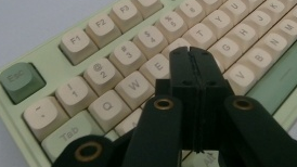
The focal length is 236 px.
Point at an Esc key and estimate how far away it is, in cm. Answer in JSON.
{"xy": [20, 81], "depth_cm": 12.9}
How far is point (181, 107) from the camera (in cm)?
6.6
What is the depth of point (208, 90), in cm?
7.3
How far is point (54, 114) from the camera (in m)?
0.123
